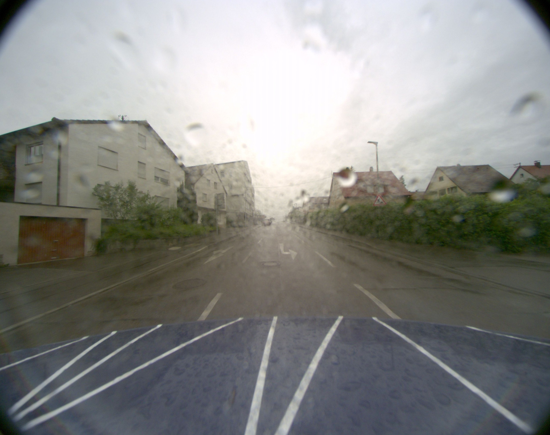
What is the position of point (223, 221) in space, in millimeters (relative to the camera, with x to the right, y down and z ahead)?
(-10362, 260, 37802)

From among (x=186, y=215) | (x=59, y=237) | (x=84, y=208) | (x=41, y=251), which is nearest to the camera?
(x=41, y=251)

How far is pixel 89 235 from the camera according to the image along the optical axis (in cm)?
1094

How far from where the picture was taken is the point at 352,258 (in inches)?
308

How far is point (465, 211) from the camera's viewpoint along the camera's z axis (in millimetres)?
8762

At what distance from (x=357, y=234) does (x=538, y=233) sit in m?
8.56

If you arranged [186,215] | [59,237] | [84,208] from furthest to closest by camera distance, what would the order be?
[186,215], [84,208], [59,237]

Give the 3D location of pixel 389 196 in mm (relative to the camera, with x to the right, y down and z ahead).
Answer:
(17640, -3607, 29923)

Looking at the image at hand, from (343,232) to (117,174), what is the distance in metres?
19.5

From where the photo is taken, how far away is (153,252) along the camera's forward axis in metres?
10.5

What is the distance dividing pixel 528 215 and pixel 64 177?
82.4 ft

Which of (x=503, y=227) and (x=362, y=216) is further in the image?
(x=362, y=216)

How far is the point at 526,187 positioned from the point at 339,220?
905 inches

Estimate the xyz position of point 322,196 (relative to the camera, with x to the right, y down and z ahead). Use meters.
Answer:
(17.46, -8.52, 72.06)

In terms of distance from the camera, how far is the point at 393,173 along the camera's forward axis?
114 ft

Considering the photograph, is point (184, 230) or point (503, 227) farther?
point (184, 230)

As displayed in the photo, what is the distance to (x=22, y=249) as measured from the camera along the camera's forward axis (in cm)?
865

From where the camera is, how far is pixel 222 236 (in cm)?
1886

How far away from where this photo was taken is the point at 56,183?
12267 millimetres

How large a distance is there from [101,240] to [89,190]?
14.7ft

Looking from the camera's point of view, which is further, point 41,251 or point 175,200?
point 175,200

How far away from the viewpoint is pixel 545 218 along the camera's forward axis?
861cm

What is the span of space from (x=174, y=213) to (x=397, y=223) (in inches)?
675
